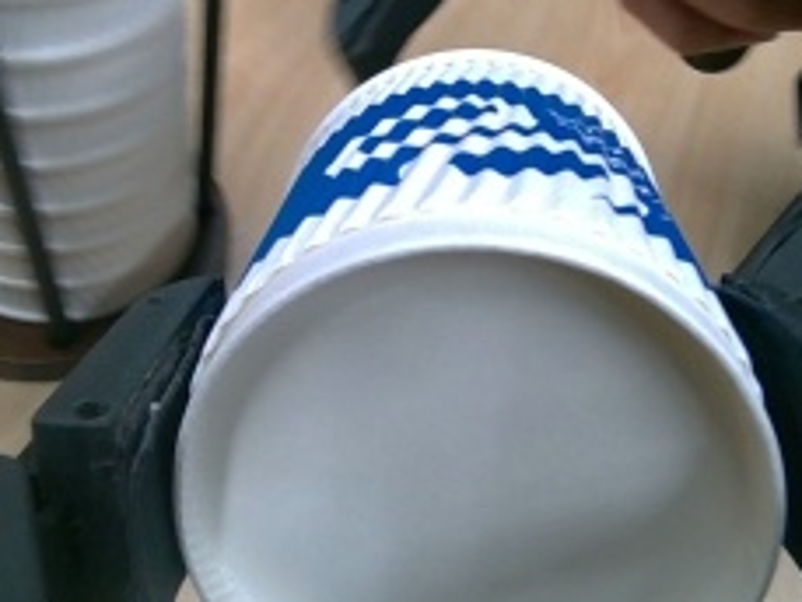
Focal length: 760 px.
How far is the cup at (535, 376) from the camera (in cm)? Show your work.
Actual size ≈ 5.0 cm
Endpoints: (194, 376), (751, 376)
Size in pixels = 751 - 194 = 557 px
Distance from the camera = focal length × actual size / size in pixels = 760 × 5.0 / 557 = 6.8 cm
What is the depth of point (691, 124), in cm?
36.7
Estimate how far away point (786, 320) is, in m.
0.083
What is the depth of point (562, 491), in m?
0.073
